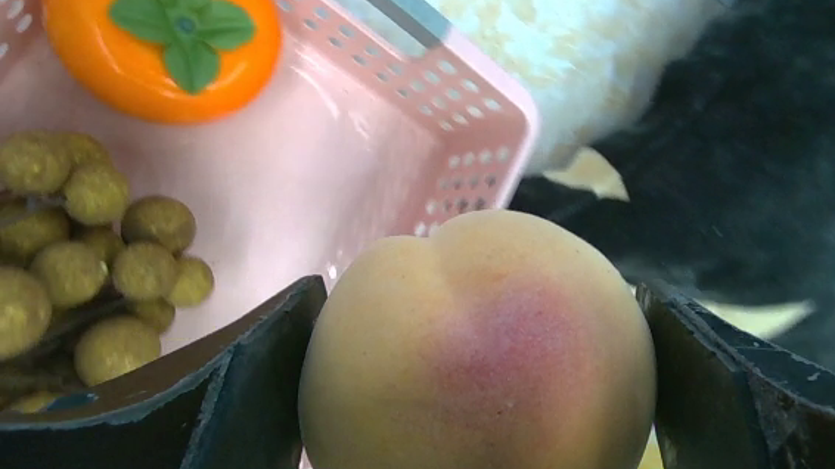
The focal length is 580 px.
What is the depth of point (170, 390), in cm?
8.0
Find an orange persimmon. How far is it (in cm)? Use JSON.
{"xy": [158, 19], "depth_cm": 21.7}
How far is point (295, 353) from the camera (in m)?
0.124
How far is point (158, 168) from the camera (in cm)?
26.9
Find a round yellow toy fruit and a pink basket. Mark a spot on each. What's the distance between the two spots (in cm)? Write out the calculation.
Round yellow toy fruit: at (477, 397), depth ≈ 9.7 cm
Pink basket: at (369, 142), depth ≈ 32.8 cm
Gap in the image plane ≈ 9.7 cm
Depth gap = 32.8 - 9.7 = 23.1 cm
Straight-line distance = √(gap in the image plane² + depth gap²) = √(9.7² + 23.1²) = 25.1 cm
